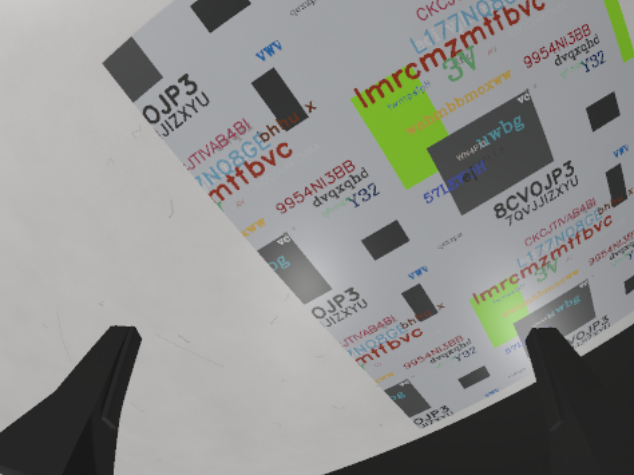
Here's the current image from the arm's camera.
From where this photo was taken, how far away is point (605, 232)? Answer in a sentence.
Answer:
The z-distance from the camera to point (605, 232) is 210 mm.
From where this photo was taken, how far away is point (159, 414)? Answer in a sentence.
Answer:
The z-distance from the camera to point (159, 414) is 265 mm.
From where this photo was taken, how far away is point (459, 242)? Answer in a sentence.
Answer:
The z-distance from the camera to point (459, 242) is 208 mm.
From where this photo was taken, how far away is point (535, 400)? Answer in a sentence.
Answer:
The z-distance from the camera to point (535, 400) is 1770 mm.
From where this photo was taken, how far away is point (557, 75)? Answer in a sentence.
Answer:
The z-distance from the camera to point (557, 75) is 166 mm.
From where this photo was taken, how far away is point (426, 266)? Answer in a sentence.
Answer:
The z-distance from the camera to point (426, 266) is 214 mm.
